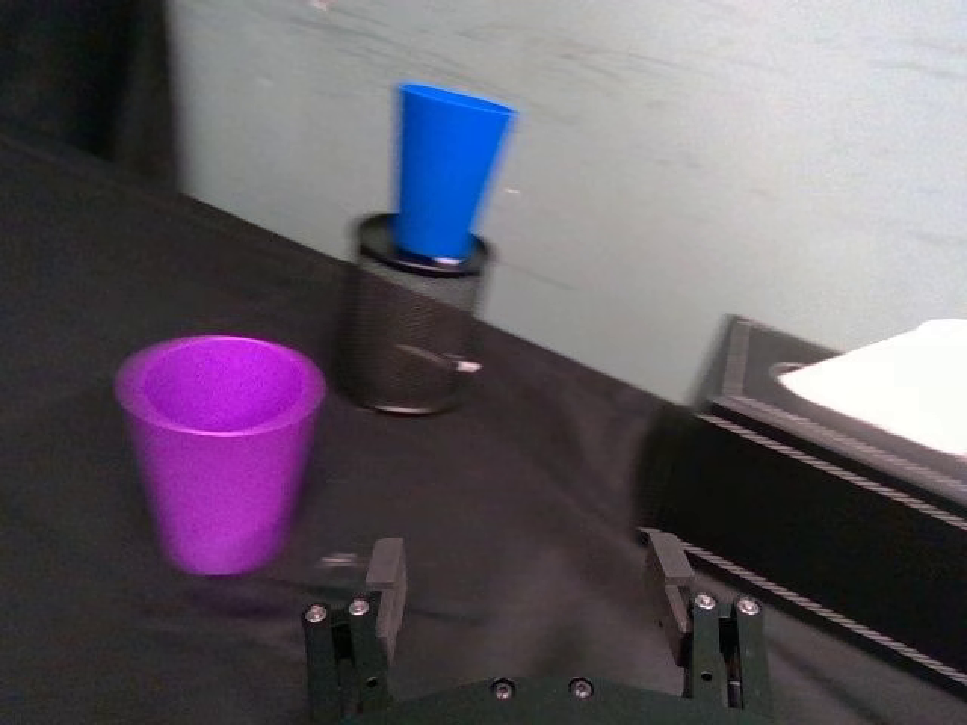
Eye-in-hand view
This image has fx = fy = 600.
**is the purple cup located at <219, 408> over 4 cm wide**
Yes

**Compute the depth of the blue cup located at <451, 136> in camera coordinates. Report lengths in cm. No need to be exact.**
Close to 29 cm.

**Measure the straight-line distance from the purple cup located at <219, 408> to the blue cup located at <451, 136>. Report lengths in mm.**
~167 mm

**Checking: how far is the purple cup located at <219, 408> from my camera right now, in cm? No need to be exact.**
25 cm, roughly.

